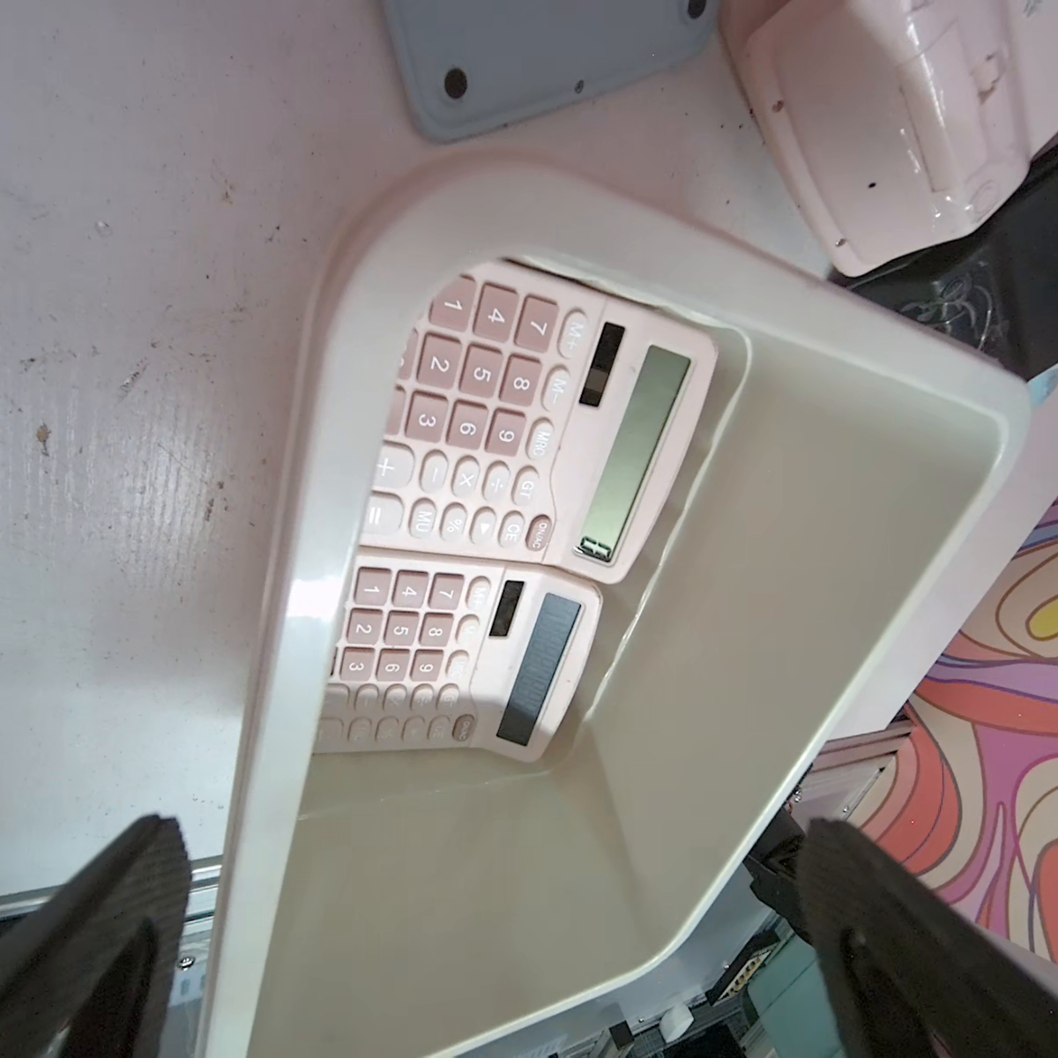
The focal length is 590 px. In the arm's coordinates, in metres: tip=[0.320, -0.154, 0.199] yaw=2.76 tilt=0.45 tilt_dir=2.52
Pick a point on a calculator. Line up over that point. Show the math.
Calculator: at (553, 383)
Going straight down, the gripper lands at: (327, 412)
Gap right in the image ≈ 0.090 m
Gap up in the image ≈ 0.005 m
Image right, in the arm's axes = (cos(yaw), sin(yaw)) = (cos(2.76), sin(2.76)) = (-0.928, 0.372)
Image up, in the arm's axes = (-sin(yaw), cos(yaw)) = (-0.372, -0.928)
Move = gap right · image right + gap up · image up = 0.090 · (-0.928, 0.372) + 0.005 · (-0.372, -0.928) = (-0.085, 0.029) m
New position = tip + move = (0.320, -0.154) + (-0.085, 0.029) = (0.235, -0.125) m
Distance to move = √((-0.085)² + 0.029²) = 0.090 m
Lined up before moving (within 0.02 m)? 0.090 ≥ 0.02, so no
